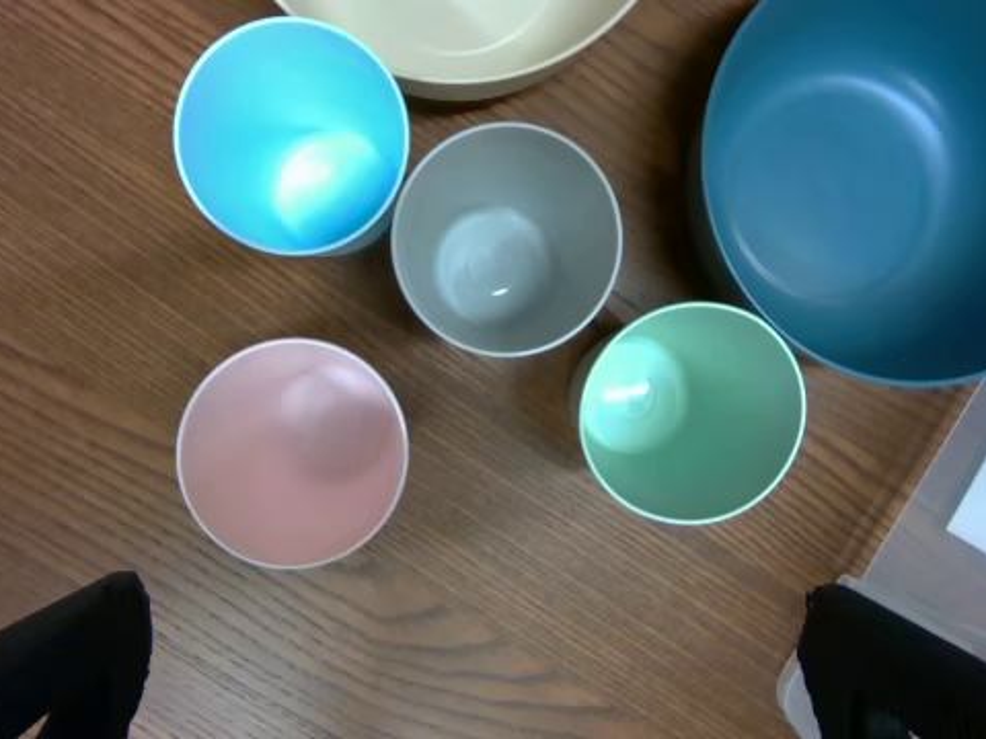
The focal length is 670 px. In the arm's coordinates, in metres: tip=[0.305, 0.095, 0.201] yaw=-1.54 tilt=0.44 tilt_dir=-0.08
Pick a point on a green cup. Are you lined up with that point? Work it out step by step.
Green cup: at (687, 393)
Going straight down, the gripper lands at: (456, 435)
Gap right in the picture ~ 0.105 m
Gap up in the picture ~ 0.021 m
Picture right, in the arm's axes = (cos(yaw), sin(yaw)) = (cos(-1.54), sin(-1.54)) = (0.031, -1.000)
Picture up, in the arm's axes = (-sin(yaw), cos(yaw)) = (1.000, 0.031)
Move = gap right * picture right + gap up * picture up = 0.105 * (0.031, -1.000) + 0.021 * (1.000, 0.031) = (0.024, -0.104) m
Target = tip + move = (0.305, 0.095) + (0.024, -0.104) = (0.329, -0.009) m
Distance to move = sqrt(0.024**2 + (-0.104)**2) = 0.107 m
Lined up (within 0.02 m)? 0.107 >= 0.02, so no
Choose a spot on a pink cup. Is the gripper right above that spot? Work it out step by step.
Pink cup: at (294, 448)
Going straight down, the gripper lands at: (456, 435)
Gap right in the picture ~ -0.071 m
Gap up in the picture ~ -0.006 m
Picture right, in the arm's axes = (cos(yaw), sin(yaw)) = (cos(-1.54), sin(-1.54)) = (0.031, -1.000)
Picture up, in the arm's axes = (-sin(yaw), cos(yaw)) = (1.000, 0.031)
Move = gap right * picture right + gap up * picture up = -0.071 * (0.031, -1.000) + (-0.006) * (1.000, 0.031) = (-0.008, 0.071) m
Target = tip + move = (0.305, 0.095) + (-0.008, 0.071) = (0.297, 0.166) m
Distance to move = sqrt((-0.008)**2 + 0.071**2) = 0.071 m
Lined up (within 0.02 m)? 0.071 >= 0.02, so no
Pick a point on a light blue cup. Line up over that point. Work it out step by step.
Light blue cup: at (288, 124)
Going straight down, the gripper lands at: (456, 435)
Gap right in the picture ~ -0.072 m
Gap up in the picture ~ 0.132 m
Picture right, in the arm's axes = (cos(yaw), sin(yaw)) = (cos(-1.54), sin(-1.54)) = (0.031, -1.000)
Picture up, in the arm's axes = (-sin(yaw), cos(yaw)) = (1.000, 0.031)
Move = gap right * picture right + gap up * picture up = -0.072 * (0.031, -1.000) + 0.132 * (1.000, 0.031) = (0.130, 0.076) m
Target = tip + move = (0.305, 0.095) + (0.130, 0.076) = (0.435, 0.171) m
Distance to move = sqrt(0.130**2 + 0.076**2) = 0.151 m
Lined up before moving (within 0.02 m)? 0.151 >= 0.02, so no
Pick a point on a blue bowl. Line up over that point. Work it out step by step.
Blue bowl: at (919, 130)
Going straight down, the gripper lands at: (456, 435)
Gap right in the picture ~ 0.213 m
Gap up in the picture ~ 0.144 m
Picture right, in the arm's axes = (cos(yaw), sin(yaw)) = (cos(-1.54), sin(-1.54)) = (0.031, -1.000)
Picture up, in the arm's axes = (-sin(yaw), cos(yaw)) = (1.000, 0.031)
Move = gap right * picture right + gap up * picture up = 0.213 * (0.031, -1.000) + 0.144 * (1.000, 0.031) = (0.151, -0.209) m
Target = tip + move = (0.305, 0.095) + (0.151, -0.209) = (0.456, -0.114) m
Distance to move = sqrt(0.151**2 + (-0.209)**2) = 0.258 m
Lined up before moving (within 0.02 m)? 0.258 >= 0.02, so no
